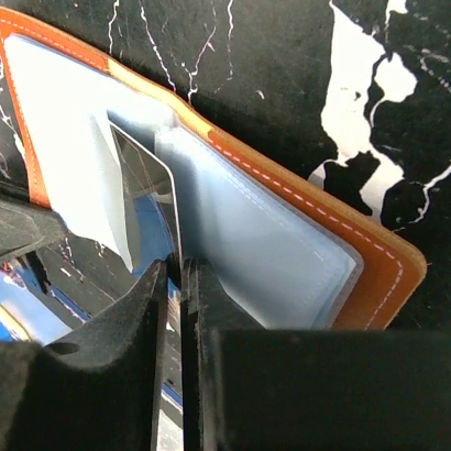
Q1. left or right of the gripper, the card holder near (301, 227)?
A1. right

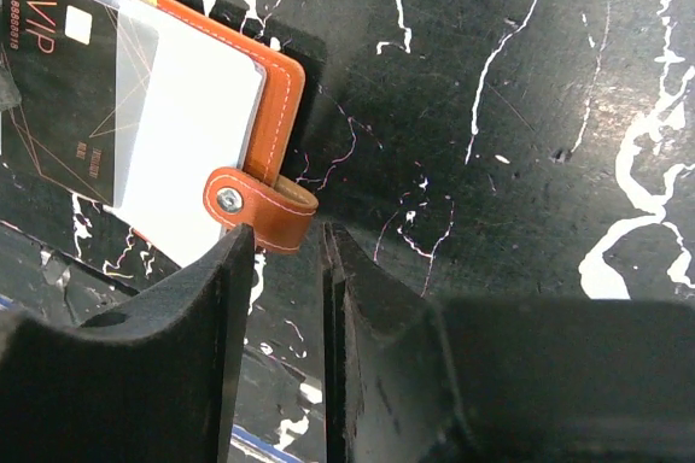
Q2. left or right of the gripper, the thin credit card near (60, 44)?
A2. left

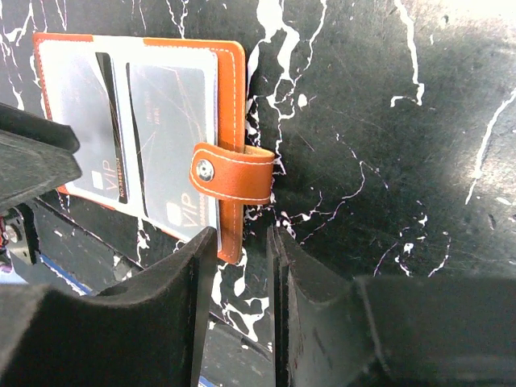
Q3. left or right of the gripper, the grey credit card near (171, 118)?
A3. left

